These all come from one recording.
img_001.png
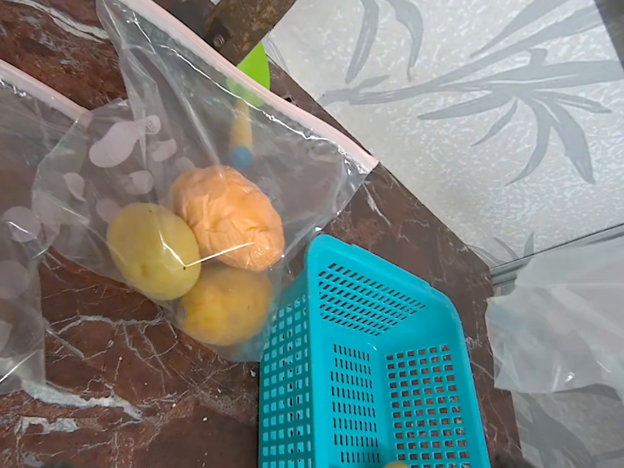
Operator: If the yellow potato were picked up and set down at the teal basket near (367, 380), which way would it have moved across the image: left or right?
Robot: right
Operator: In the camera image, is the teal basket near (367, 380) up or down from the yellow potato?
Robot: down
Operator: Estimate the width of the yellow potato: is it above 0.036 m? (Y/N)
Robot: Y
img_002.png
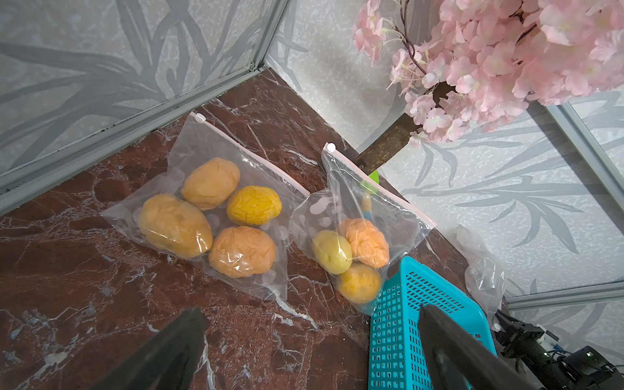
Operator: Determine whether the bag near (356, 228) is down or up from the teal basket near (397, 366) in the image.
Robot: up
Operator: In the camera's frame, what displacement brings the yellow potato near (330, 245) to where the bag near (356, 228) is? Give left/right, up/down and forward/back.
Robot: 0.046 m to the right, 0.023 m up and 0.020 m forward
